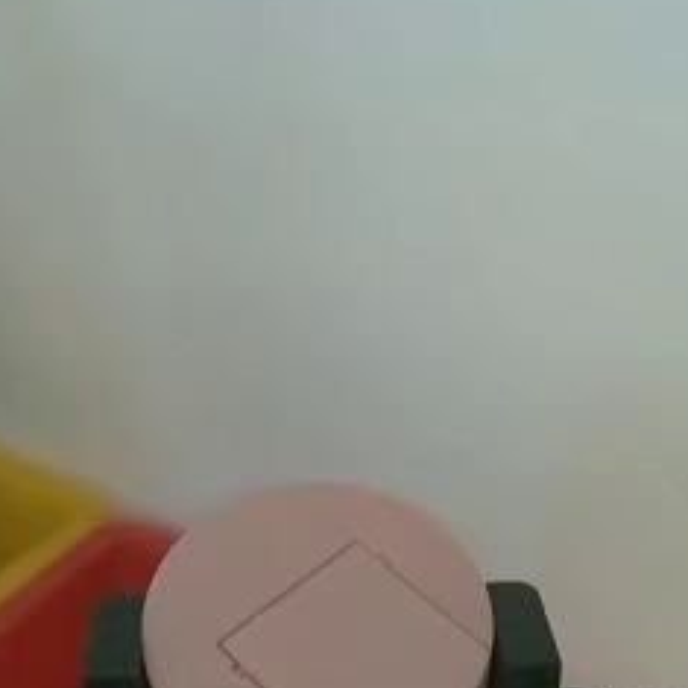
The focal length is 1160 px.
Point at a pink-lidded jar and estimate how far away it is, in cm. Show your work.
Position in the image: (317, 616)
Edge pixels: (152, 684), (486, 672)
Apparent size = √((486 - 152)² + (684 - 672)²) = 334 px
Real size ≈ 4.6 cm
Depth = focal length × real size / apparent size = 1160 × 4.6 / 334 = 16.0 cm
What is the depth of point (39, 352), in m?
0.423
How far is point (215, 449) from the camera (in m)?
0.392
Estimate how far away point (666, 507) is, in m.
0.298
